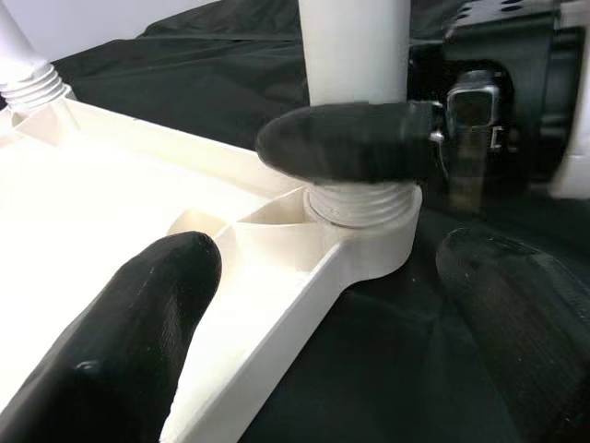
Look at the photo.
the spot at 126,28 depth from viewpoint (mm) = 508
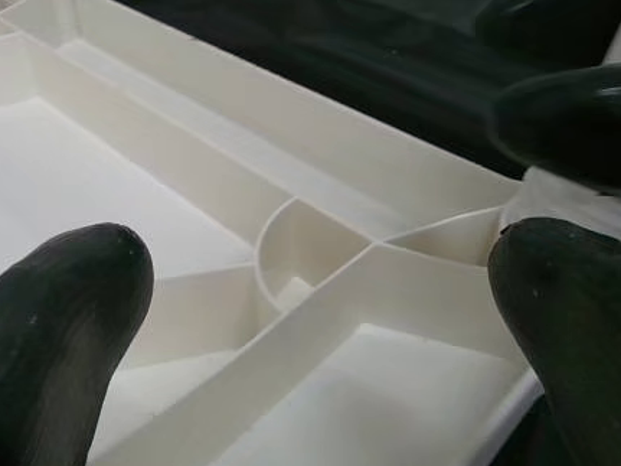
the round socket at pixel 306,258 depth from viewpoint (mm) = 206
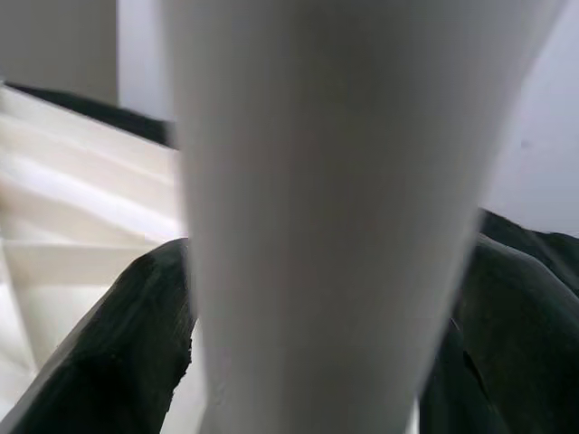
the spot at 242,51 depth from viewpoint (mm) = 65
